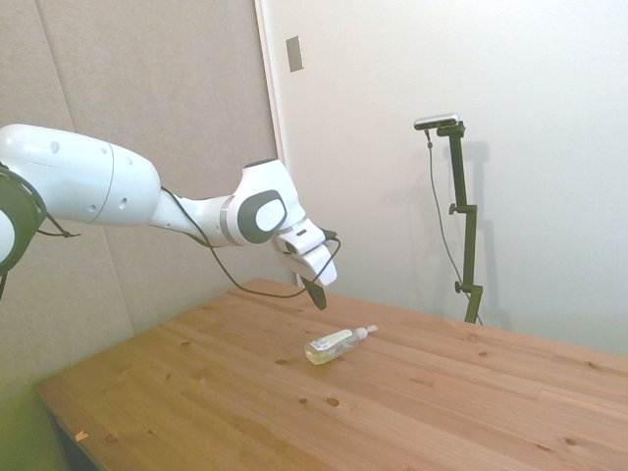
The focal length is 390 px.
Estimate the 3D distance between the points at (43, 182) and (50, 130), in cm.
6.7
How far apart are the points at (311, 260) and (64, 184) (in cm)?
40.8
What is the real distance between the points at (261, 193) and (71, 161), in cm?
30.1
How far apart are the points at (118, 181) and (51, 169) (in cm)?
7.0
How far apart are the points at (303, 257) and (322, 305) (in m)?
0.17
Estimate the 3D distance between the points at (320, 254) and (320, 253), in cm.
0.2
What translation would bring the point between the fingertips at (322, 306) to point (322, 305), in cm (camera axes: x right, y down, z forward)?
0.0, -0.4, -1.1
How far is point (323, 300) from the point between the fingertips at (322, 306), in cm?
2.1
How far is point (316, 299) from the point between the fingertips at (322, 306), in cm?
3.4
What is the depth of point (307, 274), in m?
0.78
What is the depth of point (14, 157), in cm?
41.1
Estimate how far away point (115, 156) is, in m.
0.49
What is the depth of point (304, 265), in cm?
76.9
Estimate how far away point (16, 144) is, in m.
0.41
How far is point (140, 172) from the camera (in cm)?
50.7
